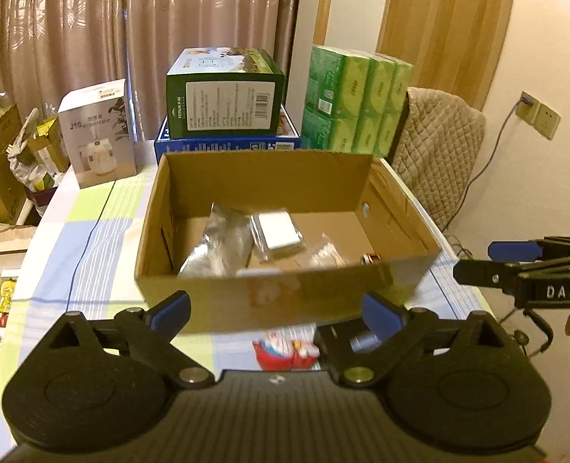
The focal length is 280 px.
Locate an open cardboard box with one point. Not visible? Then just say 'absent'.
(269, 296)

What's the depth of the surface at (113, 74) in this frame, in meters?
1.073 m

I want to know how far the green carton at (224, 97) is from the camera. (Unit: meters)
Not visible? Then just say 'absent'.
0.428 m

